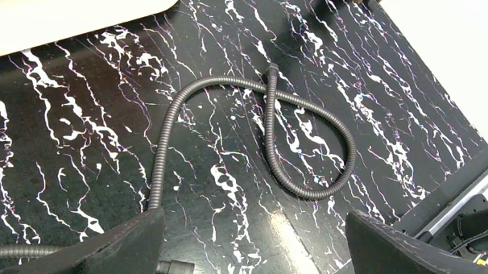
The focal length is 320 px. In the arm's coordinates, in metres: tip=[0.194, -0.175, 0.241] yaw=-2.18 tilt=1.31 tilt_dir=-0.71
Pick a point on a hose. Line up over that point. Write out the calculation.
Hose: pixel (11, 251)
Going straight down, the gripper lands at: (184, 271)
Offset right in the picture ≈ -0.163 m
Offset up in the picture ≈ 0.010 m
Picture right, in the arm's axes = (cos(yaw), sin(yaw)) = (cos(-2.18), sin(-2.18)) = (-0.572, -0.820)
Picture up, in the arm's axes = (-sin(yaw), cos(yaw)) = (0.820, -0.572)
Move = offset right × picture right + offset up × picture up = -0.163 × (-0.572, -0.820) + 0.010 × (0.820, -0.572) = (0.101, 0.128) m
Target = tip + move = (0.194, -0.175) + (0.101, 0.128) = (0.295, -0.047) m
Length of the move = √(0.101² + 0.128²) = 0.163 m
Lined up before the move (within 0.02 m)? 0.163 ≥ 0.02, so no
